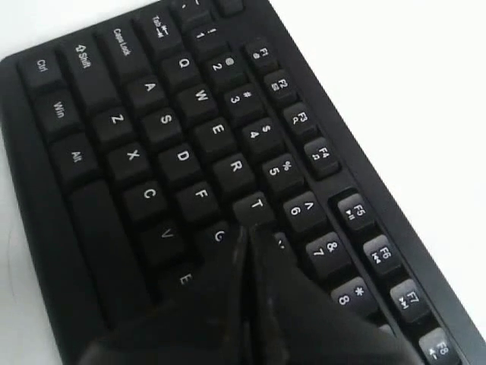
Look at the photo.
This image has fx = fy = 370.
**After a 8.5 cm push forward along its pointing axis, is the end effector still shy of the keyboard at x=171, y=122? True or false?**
False.

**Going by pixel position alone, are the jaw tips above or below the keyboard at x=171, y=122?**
Below.

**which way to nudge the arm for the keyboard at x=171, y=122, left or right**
Left.

